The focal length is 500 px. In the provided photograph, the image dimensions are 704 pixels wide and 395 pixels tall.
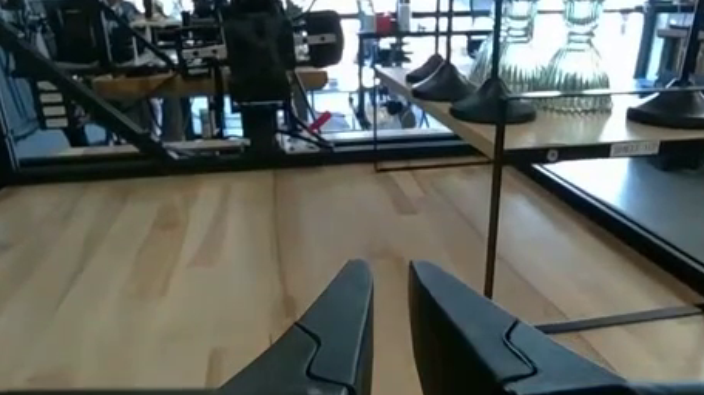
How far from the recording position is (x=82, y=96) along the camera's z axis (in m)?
0.665

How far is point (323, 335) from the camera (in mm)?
70

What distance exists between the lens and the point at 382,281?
0.449 m

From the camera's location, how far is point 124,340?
1.238ft

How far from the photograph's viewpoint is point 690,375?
329 millimetres

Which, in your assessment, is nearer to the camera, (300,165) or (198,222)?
(198,222)

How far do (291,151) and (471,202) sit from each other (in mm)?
287

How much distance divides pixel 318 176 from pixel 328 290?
2.091 ft

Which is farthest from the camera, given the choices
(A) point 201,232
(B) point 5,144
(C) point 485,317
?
(B) point 5,144

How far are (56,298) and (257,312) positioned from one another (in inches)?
7.07

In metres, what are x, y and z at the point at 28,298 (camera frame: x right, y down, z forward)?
(-0.280, 0.088, 0.431)

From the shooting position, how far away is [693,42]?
3314 millimetres

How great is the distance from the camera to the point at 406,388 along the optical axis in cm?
32.8

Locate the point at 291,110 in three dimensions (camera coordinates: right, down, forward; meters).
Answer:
(-0.092, -0.131, 0.755)

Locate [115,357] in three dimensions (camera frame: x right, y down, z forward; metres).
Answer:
(-0.171, 0.115, 0.359)

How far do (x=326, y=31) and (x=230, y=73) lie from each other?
11.9 centimetres

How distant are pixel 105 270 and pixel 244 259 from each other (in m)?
0.131

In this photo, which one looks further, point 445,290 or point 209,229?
point 209,229

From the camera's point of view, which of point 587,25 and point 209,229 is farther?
point 209,229

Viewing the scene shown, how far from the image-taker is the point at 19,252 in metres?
0.511

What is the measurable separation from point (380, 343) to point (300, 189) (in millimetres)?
338

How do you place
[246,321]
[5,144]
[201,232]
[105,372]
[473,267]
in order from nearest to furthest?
1. [105,372]
2. [246,321]
3. [473,267]
4. [201,232]
5. [5,144]

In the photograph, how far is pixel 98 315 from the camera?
0.408m
